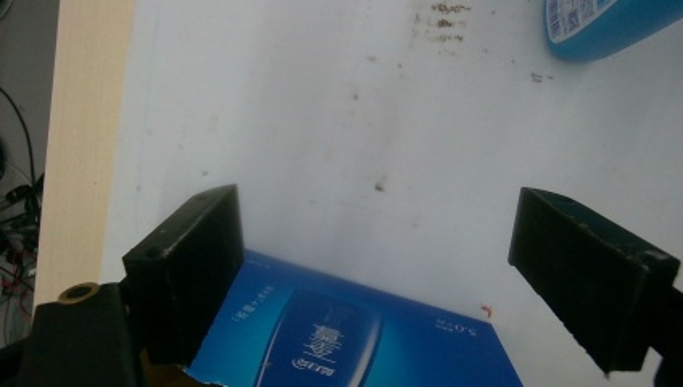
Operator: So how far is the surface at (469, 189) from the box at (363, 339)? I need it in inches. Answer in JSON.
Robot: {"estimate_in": 5.6}
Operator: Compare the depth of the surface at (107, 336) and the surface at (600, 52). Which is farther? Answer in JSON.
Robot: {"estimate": "surface at (600, 52)"}
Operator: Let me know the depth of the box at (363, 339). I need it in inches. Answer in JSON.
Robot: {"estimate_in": 8.4}
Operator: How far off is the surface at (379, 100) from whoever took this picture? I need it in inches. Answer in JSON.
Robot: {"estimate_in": 11.0}
